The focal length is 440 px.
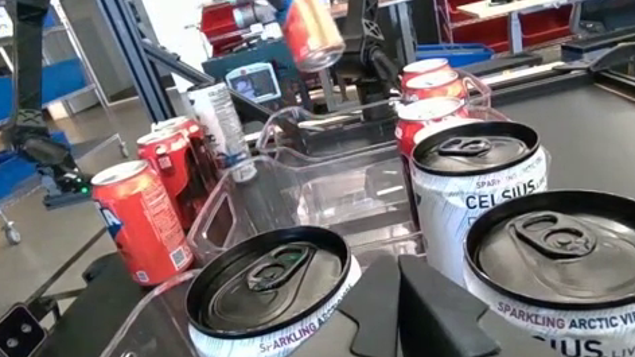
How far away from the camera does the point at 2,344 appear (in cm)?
39.6

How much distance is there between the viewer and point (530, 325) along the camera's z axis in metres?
0.097

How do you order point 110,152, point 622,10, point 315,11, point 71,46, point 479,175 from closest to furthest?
point 479,175
point 315,11
point 622,10
point 110,152
point 71,46

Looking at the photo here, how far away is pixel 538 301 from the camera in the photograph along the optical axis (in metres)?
0.096

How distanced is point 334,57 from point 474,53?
8.878 feet

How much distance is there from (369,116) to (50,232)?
3.406 m

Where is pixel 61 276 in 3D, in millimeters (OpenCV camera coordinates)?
(-1531, 592, 2716)

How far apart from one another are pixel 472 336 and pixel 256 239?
106 millimetres

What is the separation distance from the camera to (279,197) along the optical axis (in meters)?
0.448

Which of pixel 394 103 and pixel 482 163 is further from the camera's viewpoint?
pixel 394 103

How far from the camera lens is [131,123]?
447.8 cm

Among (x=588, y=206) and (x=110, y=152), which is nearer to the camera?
(x=588, y=206)

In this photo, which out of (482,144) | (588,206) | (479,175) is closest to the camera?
(588,206)

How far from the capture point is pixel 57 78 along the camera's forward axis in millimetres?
4220

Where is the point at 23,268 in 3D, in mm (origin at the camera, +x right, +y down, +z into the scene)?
(-1866, 578, 2904)

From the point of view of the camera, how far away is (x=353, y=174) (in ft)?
1.657

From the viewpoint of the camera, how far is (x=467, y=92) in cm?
45.6

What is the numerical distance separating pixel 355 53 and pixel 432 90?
286 mm

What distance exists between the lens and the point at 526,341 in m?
0.060

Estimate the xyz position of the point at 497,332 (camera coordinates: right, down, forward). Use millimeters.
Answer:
(27, 23, 63)

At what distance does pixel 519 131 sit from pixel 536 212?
67 millimetres

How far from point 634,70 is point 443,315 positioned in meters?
0.869
